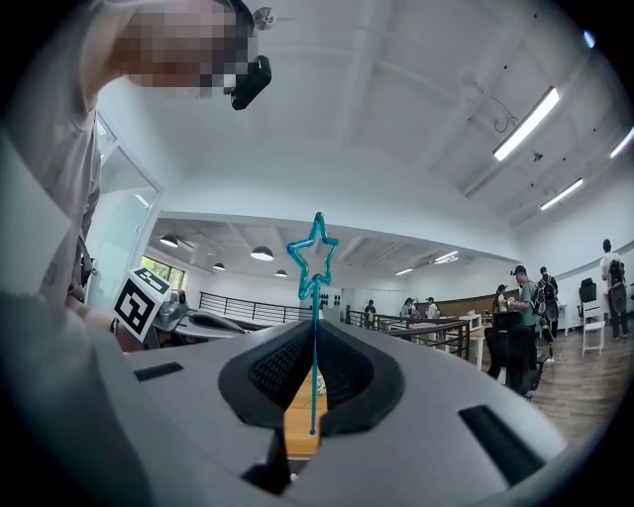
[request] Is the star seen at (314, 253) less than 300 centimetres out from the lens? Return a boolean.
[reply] False
